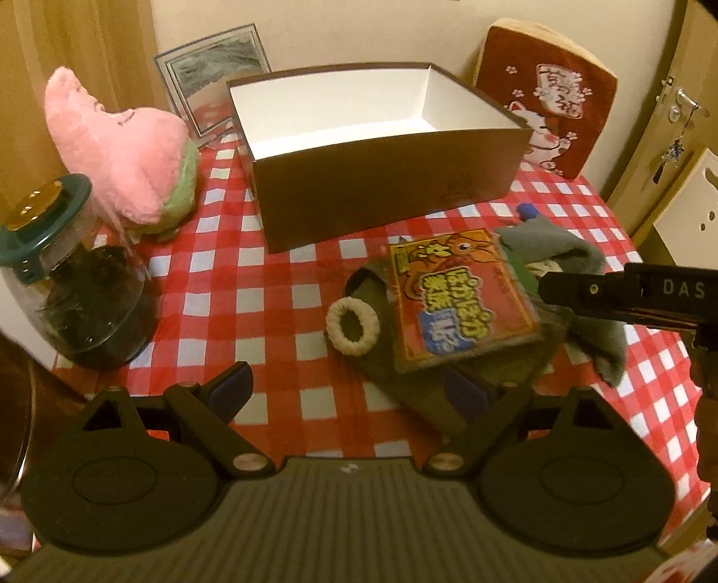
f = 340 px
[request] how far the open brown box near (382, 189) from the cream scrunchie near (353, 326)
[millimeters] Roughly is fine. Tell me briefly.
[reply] Estimated: 148 millimeters.
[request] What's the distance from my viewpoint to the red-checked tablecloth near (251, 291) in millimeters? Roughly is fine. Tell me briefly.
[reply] Roughly 326 millimeters from the viewpoint.
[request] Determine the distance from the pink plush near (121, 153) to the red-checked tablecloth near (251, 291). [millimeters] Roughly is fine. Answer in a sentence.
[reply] It comes to 202 millimeters.
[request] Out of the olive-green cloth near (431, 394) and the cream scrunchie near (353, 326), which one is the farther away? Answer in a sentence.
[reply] I think the cream scrunchie.
